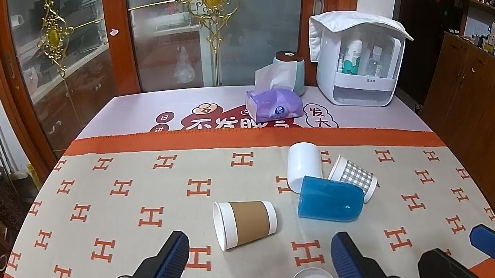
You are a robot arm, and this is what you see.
Query: Panning a tight window horizontally from the blue translucent cup @ x=323, y=199 toward the brown-sleeved paper cup @ x=240, y=223: is that a pan to the left or right?
Result: left
Query: In the camera image, the brown-sleeved paper cup @ x=240, y=223 is absent from which side of the blue translucent cup @ x=323, y=199: right or left?
Result: right
Query: To tow the white storage box @ x=334, y=29 closer to the centre of the photo, which side of it should the rope be tied to, left or right?
Result: left
Query: A robot ignoring depth compares the image sizes of the purple tissue pack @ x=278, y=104 and the blue translucent cup @ x=323, y=199. Would it underestimate or overestimate the true size of the purple tissue pack relative to the blue translucent cup @ x=323, y=199?
Result: underestimate
